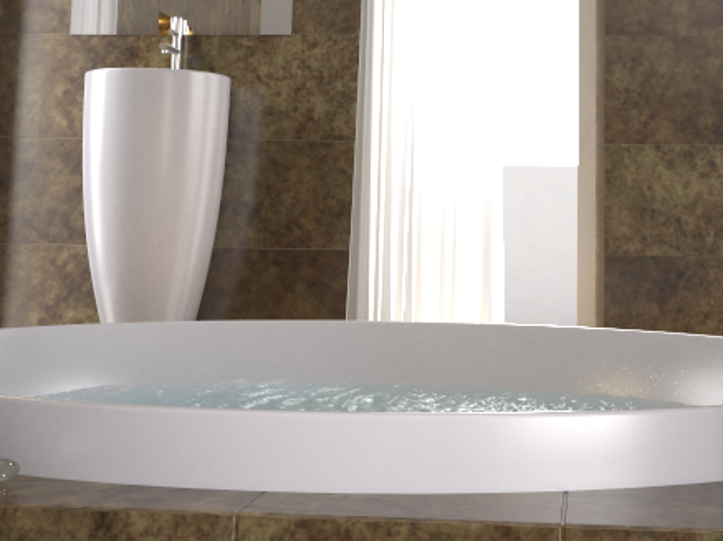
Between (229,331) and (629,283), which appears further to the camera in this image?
(629,283)

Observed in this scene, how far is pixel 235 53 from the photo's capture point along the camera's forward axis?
4.82m

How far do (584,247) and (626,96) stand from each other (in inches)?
20.4

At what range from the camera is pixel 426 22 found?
15.4 feet

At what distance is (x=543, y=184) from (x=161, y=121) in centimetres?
319

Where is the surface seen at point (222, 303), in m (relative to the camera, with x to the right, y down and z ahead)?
(-0.45, 0.10, 4.84)

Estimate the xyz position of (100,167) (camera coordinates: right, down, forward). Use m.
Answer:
(-0.80, -0.32, 4.48)

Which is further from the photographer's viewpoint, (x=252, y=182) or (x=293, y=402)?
(x=252, y=182)

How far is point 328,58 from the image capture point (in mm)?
4775

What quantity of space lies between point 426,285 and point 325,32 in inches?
35.7

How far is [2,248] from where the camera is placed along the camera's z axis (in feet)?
16.3

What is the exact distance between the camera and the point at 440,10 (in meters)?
4.71

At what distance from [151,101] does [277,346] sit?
136 cm

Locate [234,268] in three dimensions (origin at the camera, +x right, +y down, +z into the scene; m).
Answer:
(-0.42, -0.01, 4.84)

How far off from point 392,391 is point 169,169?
1.59 metres

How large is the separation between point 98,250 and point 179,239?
25 cm

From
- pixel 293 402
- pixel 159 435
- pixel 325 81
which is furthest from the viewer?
pixel 325 81

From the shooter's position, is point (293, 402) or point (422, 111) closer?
point (293, 402)

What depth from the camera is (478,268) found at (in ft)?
15.4

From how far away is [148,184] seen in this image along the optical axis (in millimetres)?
4437

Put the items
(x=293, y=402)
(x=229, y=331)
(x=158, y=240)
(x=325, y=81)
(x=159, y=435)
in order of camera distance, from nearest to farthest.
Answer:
(x=159, y=435), (x=293, y=402), (x=229, y=331), (x=158, y=240), (x=325, y=81)

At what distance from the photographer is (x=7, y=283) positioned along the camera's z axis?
4.96 m

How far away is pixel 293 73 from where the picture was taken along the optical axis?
4794 millimetres
